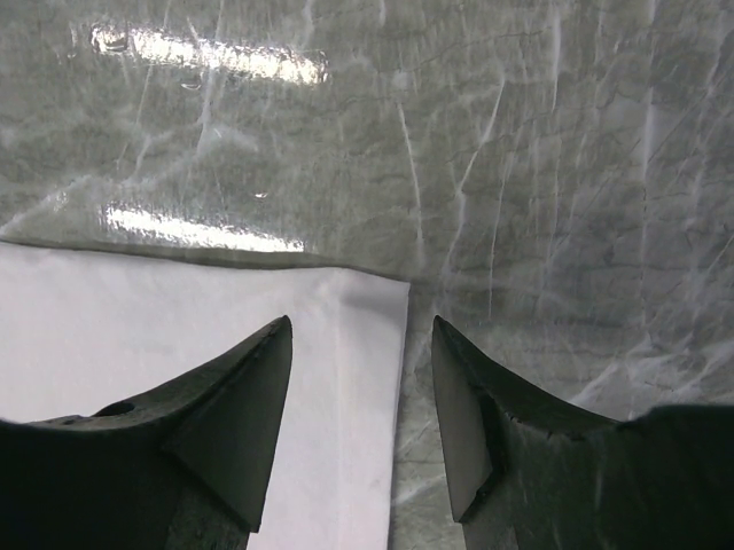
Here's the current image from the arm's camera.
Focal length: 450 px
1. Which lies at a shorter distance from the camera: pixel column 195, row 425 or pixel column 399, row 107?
Pixel column 195, row 425
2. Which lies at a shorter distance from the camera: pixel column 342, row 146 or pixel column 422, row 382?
Pixel column 342, row 146
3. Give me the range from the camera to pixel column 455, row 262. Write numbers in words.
Sixteen centimetres
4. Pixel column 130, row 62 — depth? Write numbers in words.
Sixteen centimetres
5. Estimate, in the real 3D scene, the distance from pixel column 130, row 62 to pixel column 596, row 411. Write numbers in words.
Twenty-two centimetres
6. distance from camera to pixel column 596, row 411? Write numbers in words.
Eighteen centimetres
